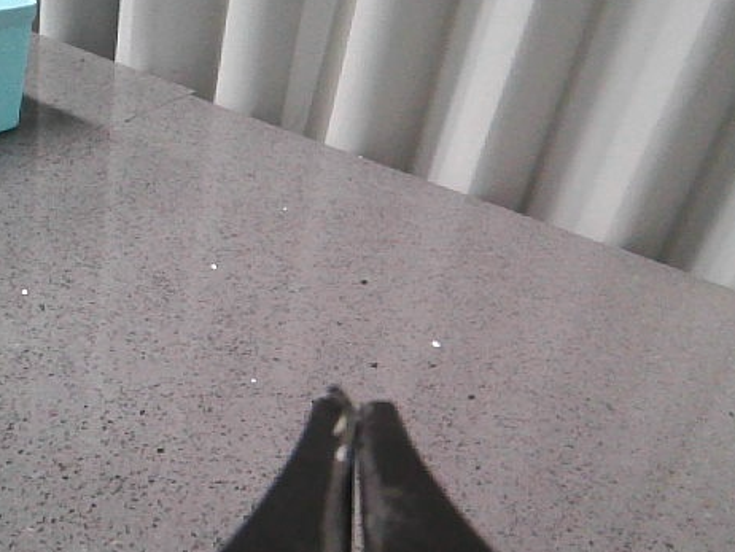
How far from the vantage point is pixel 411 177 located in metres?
0.722

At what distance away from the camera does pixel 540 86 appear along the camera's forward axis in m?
0.669

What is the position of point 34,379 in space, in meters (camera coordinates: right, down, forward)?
(-0.166, 0.051, 0.390)

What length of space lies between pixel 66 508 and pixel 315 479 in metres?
0.282

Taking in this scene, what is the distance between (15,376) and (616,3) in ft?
1.734

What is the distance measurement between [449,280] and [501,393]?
0.122m

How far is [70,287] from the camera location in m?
0.458

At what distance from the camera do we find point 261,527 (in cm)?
8.0

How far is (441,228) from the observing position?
643mm

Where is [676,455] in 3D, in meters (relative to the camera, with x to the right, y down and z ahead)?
(0.178, 0.103, 0.460)

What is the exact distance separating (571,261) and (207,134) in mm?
336

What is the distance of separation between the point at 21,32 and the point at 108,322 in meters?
0.264

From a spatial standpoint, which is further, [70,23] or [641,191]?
[70,23]

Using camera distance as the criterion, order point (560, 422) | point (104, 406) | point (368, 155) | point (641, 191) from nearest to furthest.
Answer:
point (104, 406) → point (560, 422) → point (641, 191) → point (368, 155)

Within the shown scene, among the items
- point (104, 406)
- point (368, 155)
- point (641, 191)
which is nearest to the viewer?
point (104, 406)

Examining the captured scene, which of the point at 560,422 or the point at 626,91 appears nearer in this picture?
the point at 560,422

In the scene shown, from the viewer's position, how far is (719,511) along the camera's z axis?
0.429 m

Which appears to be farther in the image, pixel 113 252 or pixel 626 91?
pixel 626 91

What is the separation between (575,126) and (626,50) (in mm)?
77

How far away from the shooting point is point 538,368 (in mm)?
503

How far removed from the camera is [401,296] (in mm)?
537

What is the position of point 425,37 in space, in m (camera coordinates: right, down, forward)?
(0.052, -0.214, 0.691)

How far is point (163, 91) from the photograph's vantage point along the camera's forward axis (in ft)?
2.486
